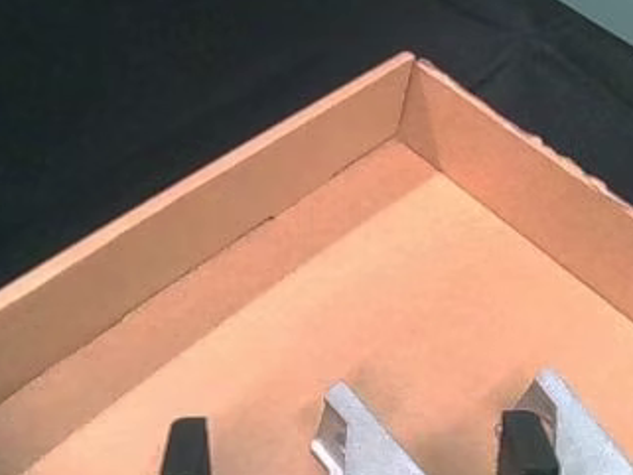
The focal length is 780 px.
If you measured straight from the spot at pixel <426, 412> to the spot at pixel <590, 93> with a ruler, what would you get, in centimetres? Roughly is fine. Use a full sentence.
Measured point to point, the spot at pixel <426, 412> and the spot at pixel <590, 93> are 17 centimetres apart.

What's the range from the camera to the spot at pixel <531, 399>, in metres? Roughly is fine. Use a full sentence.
The spot at pixel <531, 399> is at a depth of 0.22 metres.

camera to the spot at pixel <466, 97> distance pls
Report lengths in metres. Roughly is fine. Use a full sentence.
Relative to the camera, the spot at pixel <466, 97> sits at a depth of 0.27 metres.

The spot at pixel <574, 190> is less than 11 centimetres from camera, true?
No.

